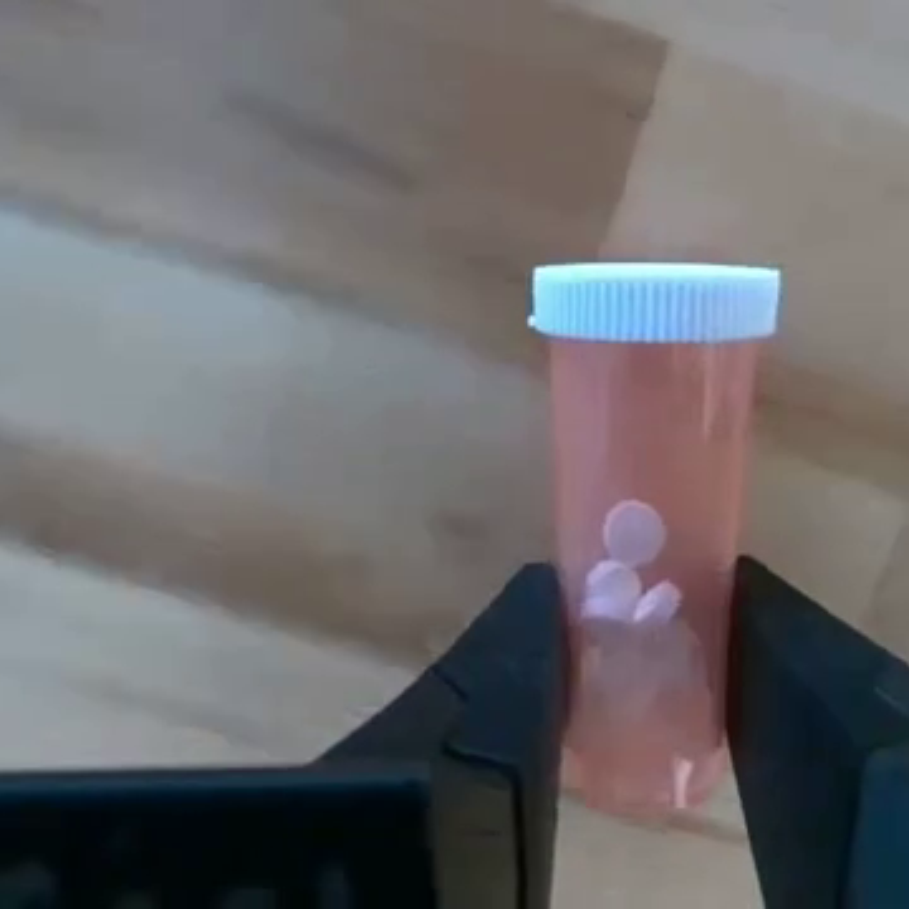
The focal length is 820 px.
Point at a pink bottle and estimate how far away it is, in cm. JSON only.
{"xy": [647, 569], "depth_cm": 8.7}
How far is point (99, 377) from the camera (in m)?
0.106
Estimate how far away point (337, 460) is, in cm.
10.8
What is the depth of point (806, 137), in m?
0.099
